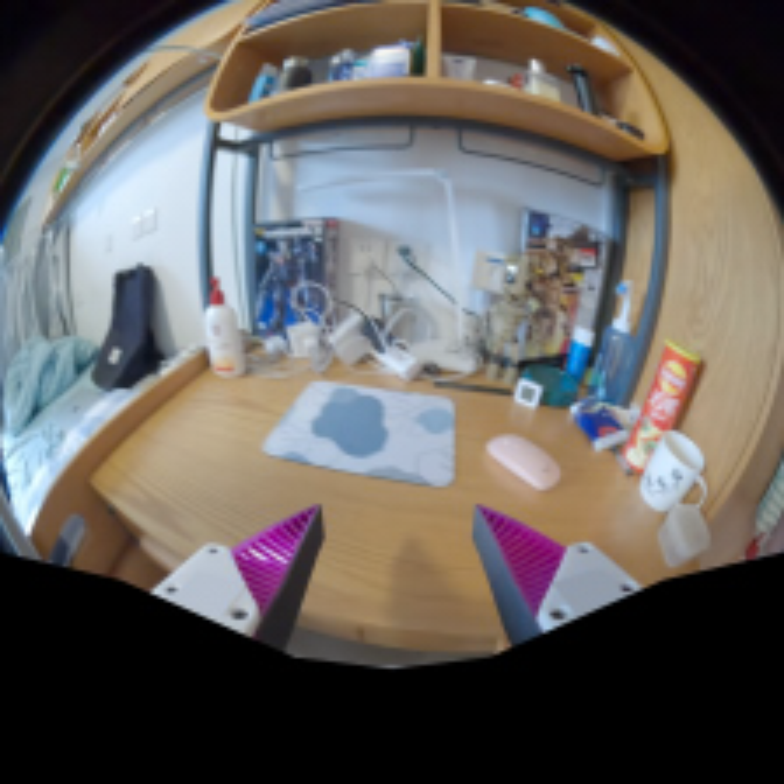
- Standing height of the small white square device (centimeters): 4
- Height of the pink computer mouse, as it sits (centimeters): 2
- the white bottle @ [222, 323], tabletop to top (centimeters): 19
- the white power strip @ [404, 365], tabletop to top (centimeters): 4
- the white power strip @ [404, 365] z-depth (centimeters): 57
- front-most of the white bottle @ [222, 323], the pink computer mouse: pink computer mouse
